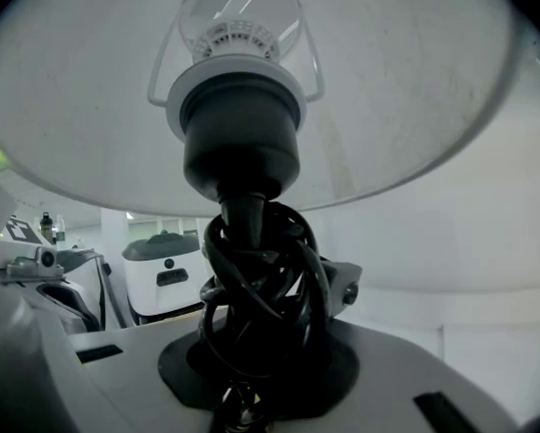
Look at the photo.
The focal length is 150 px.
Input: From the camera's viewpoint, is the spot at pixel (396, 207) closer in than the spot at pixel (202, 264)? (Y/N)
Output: Y
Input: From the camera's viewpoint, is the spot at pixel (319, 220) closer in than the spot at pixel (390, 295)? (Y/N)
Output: N
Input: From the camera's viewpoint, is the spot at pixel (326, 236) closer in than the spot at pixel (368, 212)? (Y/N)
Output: N
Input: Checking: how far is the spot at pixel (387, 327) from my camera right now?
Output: It's 24.2 cm away.
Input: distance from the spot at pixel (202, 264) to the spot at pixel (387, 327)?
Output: ~88.3 cm
